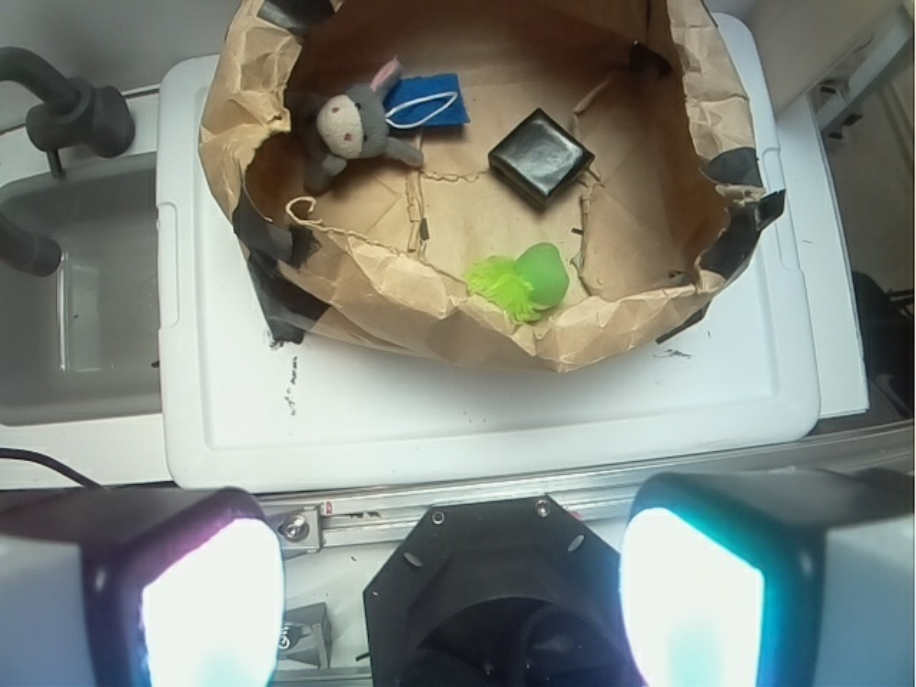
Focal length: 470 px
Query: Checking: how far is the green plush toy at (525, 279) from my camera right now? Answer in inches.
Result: about 10.4 inches
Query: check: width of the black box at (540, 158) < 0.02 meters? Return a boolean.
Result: false
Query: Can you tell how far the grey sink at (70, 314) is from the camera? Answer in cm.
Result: about 30.2 centimeters
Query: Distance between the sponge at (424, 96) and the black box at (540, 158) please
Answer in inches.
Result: about 3.1 inches
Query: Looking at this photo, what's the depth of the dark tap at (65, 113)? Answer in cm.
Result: about 27.7 centimeters
